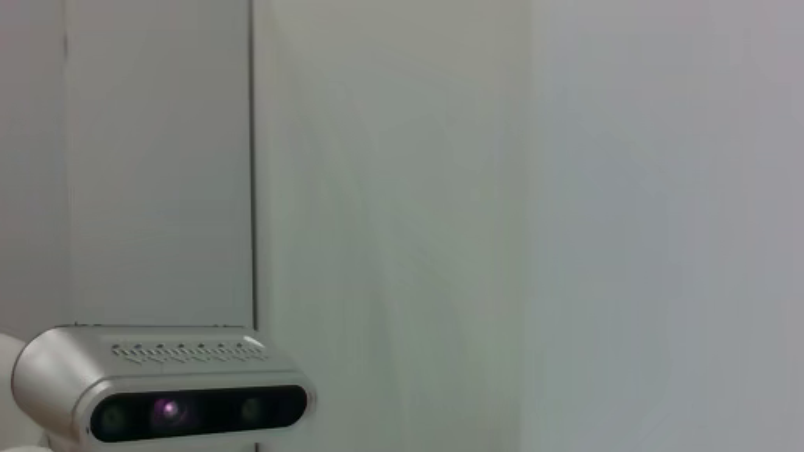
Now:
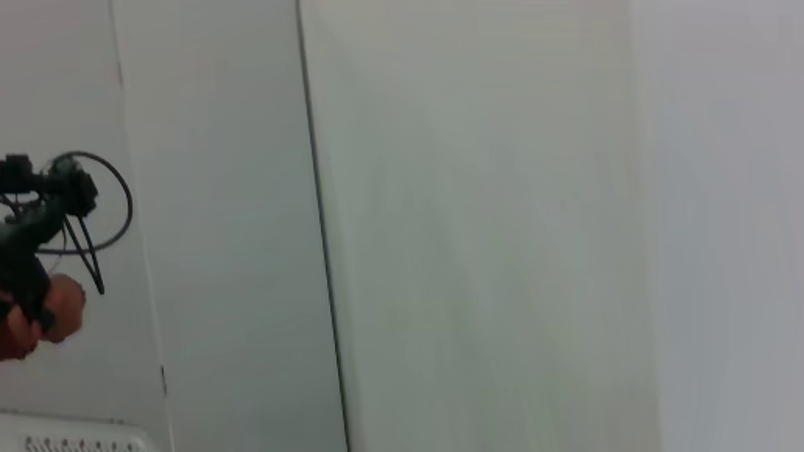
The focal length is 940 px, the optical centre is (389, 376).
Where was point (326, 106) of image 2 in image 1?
[269, 106]
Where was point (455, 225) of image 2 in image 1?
[377, 242]
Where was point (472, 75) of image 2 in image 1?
[407, 103]
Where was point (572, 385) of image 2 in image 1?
[465, 411]
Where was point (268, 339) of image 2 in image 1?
[188, 326]
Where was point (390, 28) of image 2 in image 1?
[336, 43]
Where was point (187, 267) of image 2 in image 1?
[113, 246]
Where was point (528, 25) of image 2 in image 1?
[461, 66]
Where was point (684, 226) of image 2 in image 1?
[555, 292]
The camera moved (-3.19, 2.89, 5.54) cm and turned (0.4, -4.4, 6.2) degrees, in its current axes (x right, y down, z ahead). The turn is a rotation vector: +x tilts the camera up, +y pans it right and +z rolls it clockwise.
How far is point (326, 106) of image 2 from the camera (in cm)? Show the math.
In image 1: (269, 106)
Lens distortion: small
Without the rotation = (269, 106) rotated by (-0.4, 4.4, -6.2) degrees = (314, 126)
Disparity in y = 126 - 106 = 20 px
Pixels from centre = 126 - 376 = -250 px
Depth = (focal length × move down - pixels from centre × move ahead) / disparity = (940 × 2.89 - (-250) × 5.54) / 20 = (2716.6 - (-1385)) / 20 = 4101.6 / 20 = 205.1 cm
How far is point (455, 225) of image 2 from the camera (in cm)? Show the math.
In image 1: (377, 242)
Lens distortion: small
Without the rotation = (377, 242) rotated by (-0.4, 4.4, -6.2) degrees = (435, 247)
Disparity in y = 247 - 225 = 22 px
Pixels from centre = 247 - 376 = -129 px
Depth = (focal length × move down - pixels from centre × move ahead) / disparity = (940 × 2.89 - (-129) × 5.54) / 22 = (2716.6 - (-714.66)) / 22 = 3431.26 / 22 = 156.0 cm
